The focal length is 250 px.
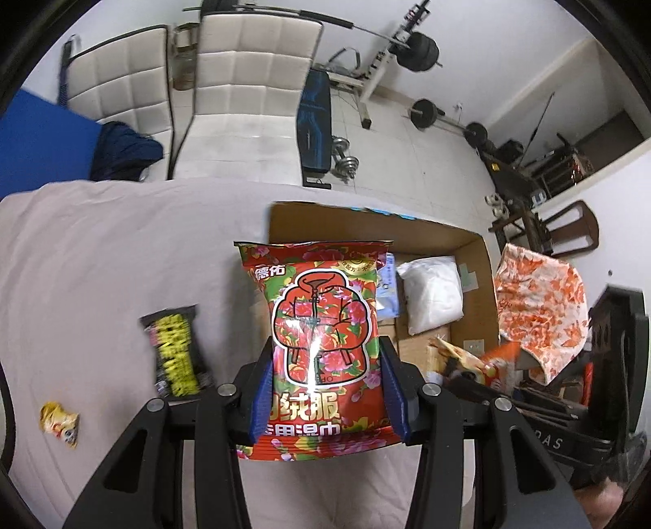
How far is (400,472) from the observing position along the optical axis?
1.002 ft

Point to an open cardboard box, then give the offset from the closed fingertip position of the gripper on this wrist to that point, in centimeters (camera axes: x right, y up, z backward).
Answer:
(475,259), offset (24.1, 5.9, -22.8)

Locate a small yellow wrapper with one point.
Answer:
(59, 420)

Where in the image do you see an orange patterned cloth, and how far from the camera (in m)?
(537, 310), 0.684 m

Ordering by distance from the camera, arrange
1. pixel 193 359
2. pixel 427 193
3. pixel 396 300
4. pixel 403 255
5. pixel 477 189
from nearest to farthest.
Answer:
pixel 193 359
pixel 396 300
pixel 403 255
pixel 427 193
pixel 477 189

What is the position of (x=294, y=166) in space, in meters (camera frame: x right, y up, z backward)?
(-0.107, 0.347, -0.750)

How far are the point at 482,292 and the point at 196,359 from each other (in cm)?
41.9

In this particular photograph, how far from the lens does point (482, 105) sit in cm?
166.3

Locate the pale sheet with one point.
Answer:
(101, 263)

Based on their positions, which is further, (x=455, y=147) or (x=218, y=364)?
(x=455, y=147)

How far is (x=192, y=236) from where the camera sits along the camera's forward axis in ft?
0.995

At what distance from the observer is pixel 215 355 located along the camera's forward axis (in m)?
0.277

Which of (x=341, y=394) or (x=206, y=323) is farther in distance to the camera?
(x=206, y=323)

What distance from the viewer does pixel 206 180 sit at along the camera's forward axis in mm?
328

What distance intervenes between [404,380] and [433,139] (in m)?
2.278

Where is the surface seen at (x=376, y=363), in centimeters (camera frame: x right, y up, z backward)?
(2.1, -3.8, -10.0)

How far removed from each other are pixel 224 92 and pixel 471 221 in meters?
1.770

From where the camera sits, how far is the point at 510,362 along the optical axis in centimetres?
14.8

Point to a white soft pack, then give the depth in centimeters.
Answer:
[432, 292], 33.6 centimeters

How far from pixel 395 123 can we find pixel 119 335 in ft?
6.801

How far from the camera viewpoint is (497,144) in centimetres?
206.9

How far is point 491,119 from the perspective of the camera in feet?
5.868
